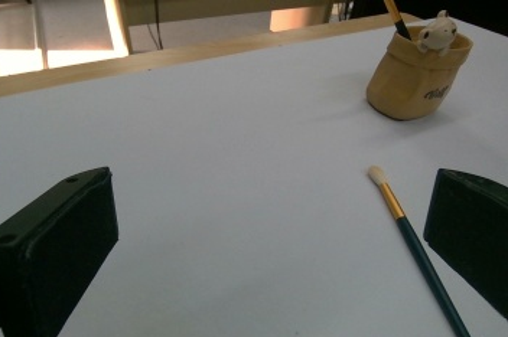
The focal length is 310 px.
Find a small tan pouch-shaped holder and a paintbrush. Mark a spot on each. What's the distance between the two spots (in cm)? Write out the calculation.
Small tan pouch-shaped holder: at (410, 82), depth: about 30.9 cm
Paintbrush: at (403, 32), depth: about 31.0 cm
Gap across the image: about 5.1 cm
Depth gap = 31.0 - 30.9 = 0.1 cm
Distance = sqrt(gap across the image^2 + depth gap^2) = sqrt(5.1^2 + 0.1^2) = 5.1 cm
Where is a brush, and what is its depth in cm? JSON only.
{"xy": [374, 172], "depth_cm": 26.6}
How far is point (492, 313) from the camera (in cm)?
19.1
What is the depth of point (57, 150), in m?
0.281
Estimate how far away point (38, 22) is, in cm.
235.7
